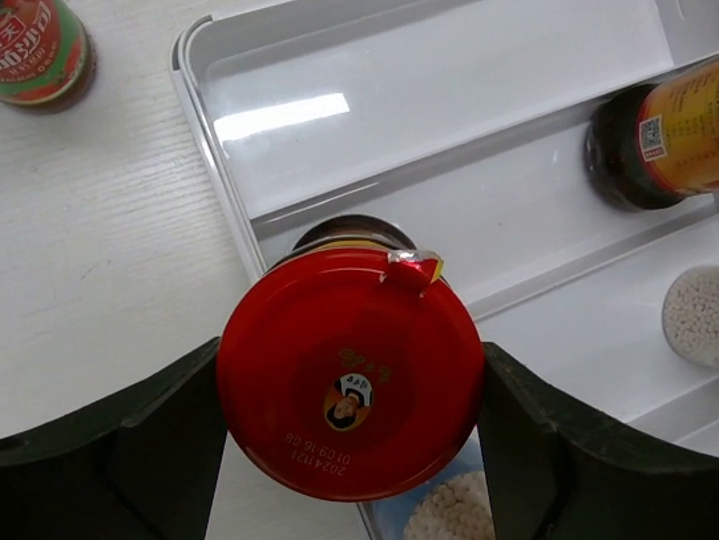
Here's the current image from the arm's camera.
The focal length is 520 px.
As far as I can tell, the point at (x=540, y=189) is 11.2 in from the camera.
As far as I can tell, the point at (x=647, y=87) is 10.0 in from the camera.
As far as I can tell, the point at (x=262, y=298) is 4.9 in from the camera.
As far as I can tell, the point at (x=32, y=531) is 2.5 in from the camera.
As far as I can tell, the point at (x=459, y=204) is 10.9 in from the camera.
